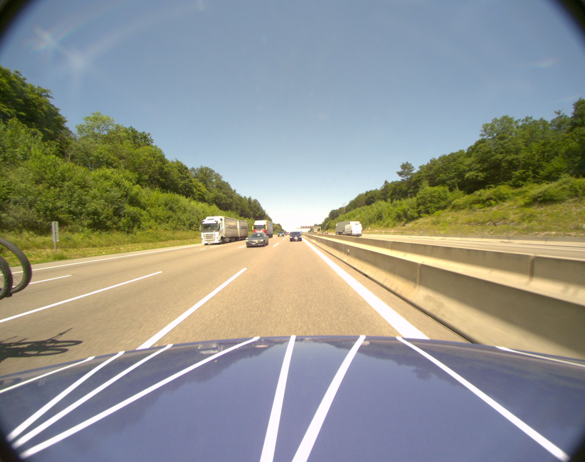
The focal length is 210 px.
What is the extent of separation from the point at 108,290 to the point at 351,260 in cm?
839

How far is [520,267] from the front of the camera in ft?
14.3

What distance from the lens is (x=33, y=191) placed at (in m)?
18.2

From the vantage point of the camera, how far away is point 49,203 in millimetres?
18966

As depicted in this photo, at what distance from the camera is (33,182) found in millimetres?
19574

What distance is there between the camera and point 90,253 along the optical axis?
1850 centimetres

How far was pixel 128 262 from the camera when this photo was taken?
1324 centimetres

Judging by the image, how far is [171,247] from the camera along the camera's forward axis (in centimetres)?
2644

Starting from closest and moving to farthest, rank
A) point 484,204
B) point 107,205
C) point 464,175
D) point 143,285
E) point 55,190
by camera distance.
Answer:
point 143,285 < point 55,190 < point 107,205 < point 484,204 < point 464,175

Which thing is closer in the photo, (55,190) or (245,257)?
(245,257)

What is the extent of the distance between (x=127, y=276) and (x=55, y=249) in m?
14.9

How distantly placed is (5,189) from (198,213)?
3593cm

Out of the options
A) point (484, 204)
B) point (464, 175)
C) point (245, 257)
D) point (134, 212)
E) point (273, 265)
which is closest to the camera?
point (273, 265)

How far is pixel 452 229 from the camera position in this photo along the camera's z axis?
40030 mm

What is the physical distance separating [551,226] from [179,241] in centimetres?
5056

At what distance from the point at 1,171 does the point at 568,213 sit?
59.1 metres

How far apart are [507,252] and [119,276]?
22754mm

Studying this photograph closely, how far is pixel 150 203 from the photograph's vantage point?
3769cm

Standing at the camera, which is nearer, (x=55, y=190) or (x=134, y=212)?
(x=55, y=190)

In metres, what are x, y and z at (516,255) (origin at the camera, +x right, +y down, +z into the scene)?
(13.10, 1.30, 12.05)

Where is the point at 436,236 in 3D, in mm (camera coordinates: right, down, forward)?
(26056, 550, 37370)

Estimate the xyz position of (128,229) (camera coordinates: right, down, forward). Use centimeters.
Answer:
(-2088, -47, 2593)

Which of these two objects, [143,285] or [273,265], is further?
[273,265]
